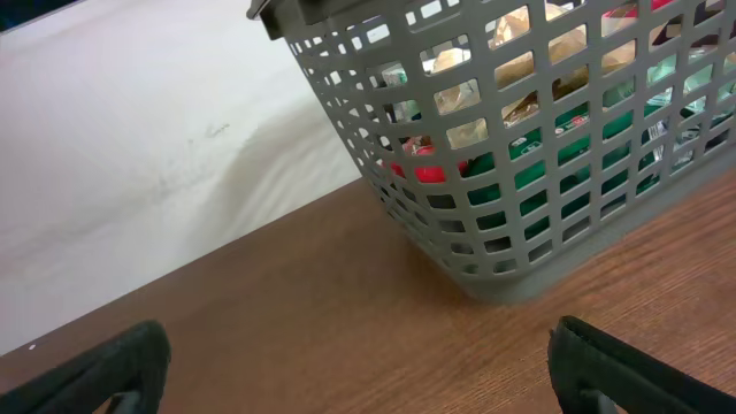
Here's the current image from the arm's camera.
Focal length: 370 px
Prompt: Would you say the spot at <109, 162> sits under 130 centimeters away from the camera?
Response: yes

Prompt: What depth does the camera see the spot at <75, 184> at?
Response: Close to 53.5 centimeters.

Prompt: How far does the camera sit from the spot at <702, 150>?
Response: Looks like 29.9 centimeters.

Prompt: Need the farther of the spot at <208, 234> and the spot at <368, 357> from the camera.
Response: The spot at <208, 234> is the more distant one.

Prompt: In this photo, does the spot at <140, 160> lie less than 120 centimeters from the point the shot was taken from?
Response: yes

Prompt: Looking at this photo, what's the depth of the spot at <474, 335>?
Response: 29.7 centimeters.

